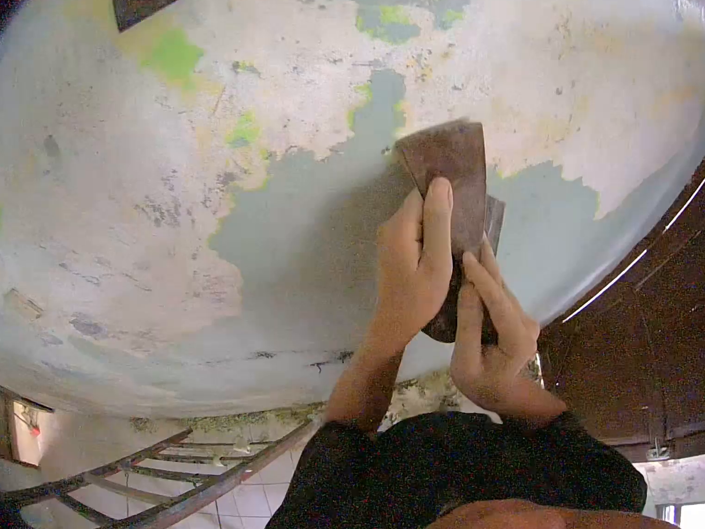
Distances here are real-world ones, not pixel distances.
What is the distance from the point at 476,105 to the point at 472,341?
0.635 ft

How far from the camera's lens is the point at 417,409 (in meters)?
1.324

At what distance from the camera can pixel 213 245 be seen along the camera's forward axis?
26.0cm

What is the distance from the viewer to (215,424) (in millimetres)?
1383

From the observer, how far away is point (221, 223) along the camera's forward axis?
0.790ft

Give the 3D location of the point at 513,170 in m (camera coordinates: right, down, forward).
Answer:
(0.171, -0.102, 0.257)

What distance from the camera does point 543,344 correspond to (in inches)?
53.70

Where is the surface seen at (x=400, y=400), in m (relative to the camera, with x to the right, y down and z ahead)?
(0.245, 0.711, 1.352)

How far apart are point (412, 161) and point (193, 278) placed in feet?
0.869

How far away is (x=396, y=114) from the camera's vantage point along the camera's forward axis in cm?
18.7

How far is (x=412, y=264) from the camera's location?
0.709 ft

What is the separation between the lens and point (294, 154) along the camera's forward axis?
0.658 ft

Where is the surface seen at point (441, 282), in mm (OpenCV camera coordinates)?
(70, 14, 217)

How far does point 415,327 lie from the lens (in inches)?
9.13
